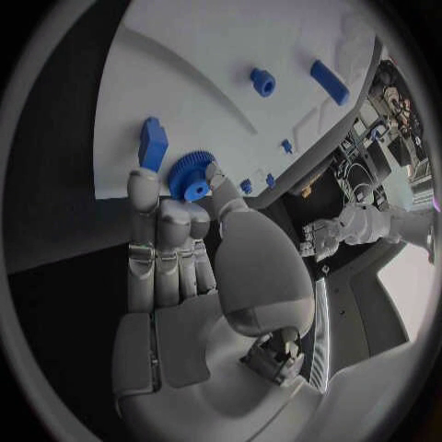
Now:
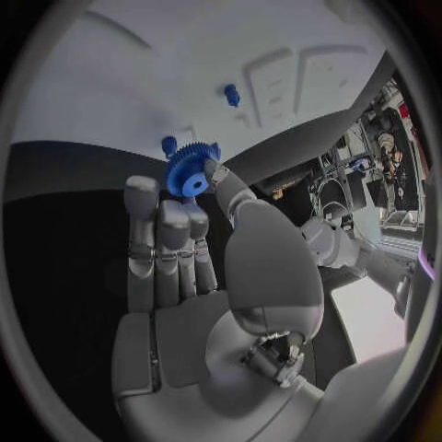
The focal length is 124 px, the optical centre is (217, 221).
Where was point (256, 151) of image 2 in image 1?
[292, 167]
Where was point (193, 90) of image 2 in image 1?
[266, 149]
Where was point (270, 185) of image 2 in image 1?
[299, 186]
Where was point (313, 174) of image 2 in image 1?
[336, 160]
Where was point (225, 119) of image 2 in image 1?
[278, 157]
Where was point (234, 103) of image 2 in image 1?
[289, 151]
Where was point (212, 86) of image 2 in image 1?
[275, 143]
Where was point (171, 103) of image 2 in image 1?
[253, 159]
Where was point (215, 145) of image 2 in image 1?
[270, 175]
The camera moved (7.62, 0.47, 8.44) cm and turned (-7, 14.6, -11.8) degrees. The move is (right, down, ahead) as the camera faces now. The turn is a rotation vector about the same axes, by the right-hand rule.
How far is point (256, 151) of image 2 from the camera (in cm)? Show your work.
Match in image 1: (292, 167)
Lens distortion: too large to triangulate
Estimated depth ≈ 28.9 cm
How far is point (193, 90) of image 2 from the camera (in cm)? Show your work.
Match in image 1: (266, 149)
Lens distortion: too large to triangulate
Estimated depth ≈ 9.8 cm
